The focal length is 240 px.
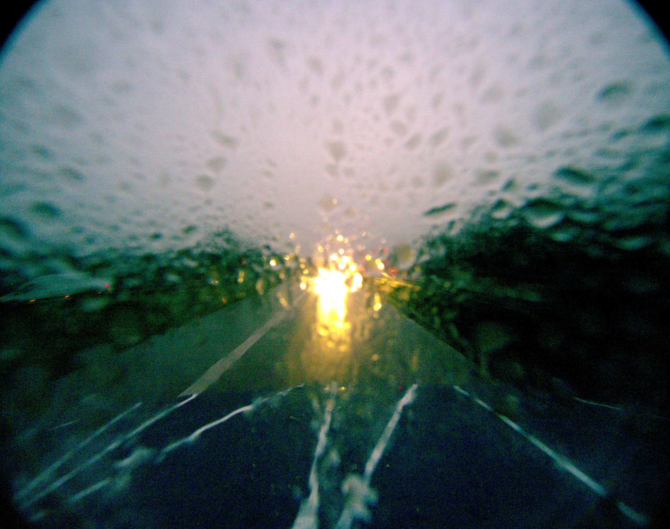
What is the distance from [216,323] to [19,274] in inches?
1355

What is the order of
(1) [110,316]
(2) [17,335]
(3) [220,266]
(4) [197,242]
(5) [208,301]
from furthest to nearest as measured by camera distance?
(3) [220,266]
(4) [197,242]
(5) [208,301]
(1) [110,316]
(2) [17,335]

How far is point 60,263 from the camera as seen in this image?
26724mm

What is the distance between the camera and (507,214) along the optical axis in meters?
35.8

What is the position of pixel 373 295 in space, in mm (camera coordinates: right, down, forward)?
(1985, 1520, 12554)

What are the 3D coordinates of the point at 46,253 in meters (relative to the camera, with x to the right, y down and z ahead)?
(-35.41, -1.67, 28.73)

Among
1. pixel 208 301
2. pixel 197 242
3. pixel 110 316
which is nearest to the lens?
pixel 110 316

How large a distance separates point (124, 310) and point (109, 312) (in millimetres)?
718

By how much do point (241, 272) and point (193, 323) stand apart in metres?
34.7

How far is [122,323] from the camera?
27.9ft

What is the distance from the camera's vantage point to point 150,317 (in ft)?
30.3

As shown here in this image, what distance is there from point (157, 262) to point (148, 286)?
12.9 feet

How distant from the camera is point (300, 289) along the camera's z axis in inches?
688

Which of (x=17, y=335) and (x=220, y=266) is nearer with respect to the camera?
(x=17, y=335)

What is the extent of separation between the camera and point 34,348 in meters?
5.78

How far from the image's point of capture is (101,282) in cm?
2200

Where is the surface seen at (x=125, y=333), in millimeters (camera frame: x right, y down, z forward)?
(-6296, 1990, 7017)

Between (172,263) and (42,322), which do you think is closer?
(42,322)

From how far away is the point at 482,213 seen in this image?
4067 centimetres

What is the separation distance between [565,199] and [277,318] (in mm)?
40038

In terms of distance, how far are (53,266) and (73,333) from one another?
105 ft

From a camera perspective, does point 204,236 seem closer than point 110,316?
No

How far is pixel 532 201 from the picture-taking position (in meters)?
31.8
